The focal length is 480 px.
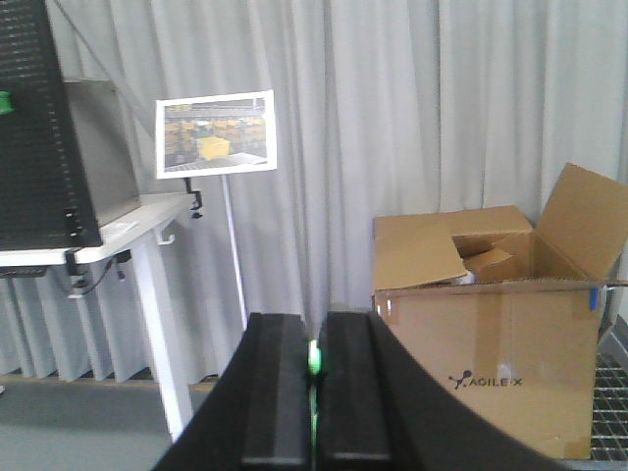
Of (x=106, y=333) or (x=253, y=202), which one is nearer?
(x=253, y=202)

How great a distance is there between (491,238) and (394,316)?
51.8cm

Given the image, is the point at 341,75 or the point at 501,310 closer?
the point at 501,310

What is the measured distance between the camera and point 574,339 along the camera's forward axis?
1096 millimetres

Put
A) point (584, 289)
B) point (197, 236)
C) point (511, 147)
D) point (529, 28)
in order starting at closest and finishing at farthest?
point (584, 289)
point (529, 28)
point (511, 147)
point (197, 236)

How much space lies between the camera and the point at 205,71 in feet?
5.295

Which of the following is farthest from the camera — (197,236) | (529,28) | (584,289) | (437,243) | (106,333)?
(106,333)

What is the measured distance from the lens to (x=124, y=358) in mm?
2003

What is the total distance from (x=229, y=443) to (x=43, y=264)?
1173 millimetres

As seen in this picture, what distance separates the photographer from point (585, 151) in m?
1.469

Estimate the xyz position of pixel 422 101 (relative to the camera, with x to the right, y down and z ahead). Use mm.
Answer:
(359, -390, 1599)

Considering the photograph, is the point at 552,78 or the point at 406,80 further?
the point at 406,80

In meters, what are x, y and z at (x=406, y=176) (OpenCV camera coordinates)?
(0.326, -0.153, 1.687)

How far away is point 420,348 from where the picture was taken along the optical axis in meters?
1.146

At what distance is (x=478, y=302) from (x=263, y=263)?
875mm

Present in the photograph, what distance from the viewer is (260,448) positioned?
0.222 ft

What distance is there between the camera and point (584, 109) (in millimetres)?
1440

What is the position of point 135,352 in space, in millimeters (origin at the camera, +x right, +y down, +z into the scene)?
(-729, 547, 2017)

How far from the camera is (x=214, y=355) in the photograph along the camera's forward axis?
1.946 meters

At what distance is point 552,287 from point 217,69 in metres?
1.170

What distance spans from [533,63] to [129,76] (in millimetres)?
1300

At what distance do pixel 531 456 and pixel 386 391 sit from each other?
0.024 metres

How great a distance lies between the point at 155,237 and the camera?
1.356 m
